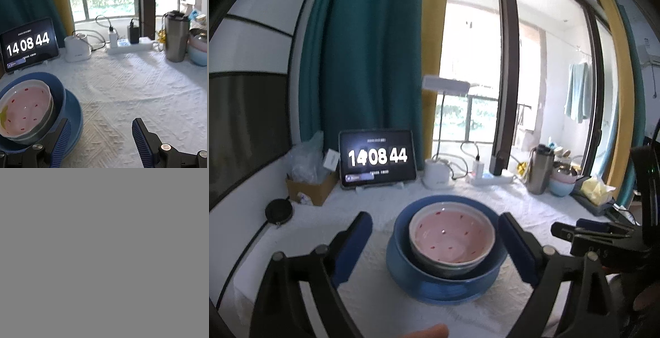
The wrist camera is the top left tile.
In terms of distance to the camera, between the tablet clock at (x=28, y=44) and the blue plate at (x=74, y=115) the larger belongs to the tablet clock.
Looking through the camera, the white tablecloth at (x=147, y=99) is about 311 millimetres away.
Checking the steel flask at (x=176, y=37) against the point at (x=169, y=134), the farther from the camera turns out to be the steel flask at (x=176, y=37).
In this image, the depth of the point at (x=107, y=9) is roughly 1847 millimetres.
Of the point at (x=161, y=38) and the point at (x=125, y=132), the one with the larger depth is the point at (x=161, y=38).
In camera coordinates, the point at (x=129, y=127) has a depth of 260 millimetres.
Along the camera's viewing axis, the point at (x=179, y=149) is 203 millimetres out.
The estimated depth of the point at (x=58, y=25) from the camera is 492 millimetres.
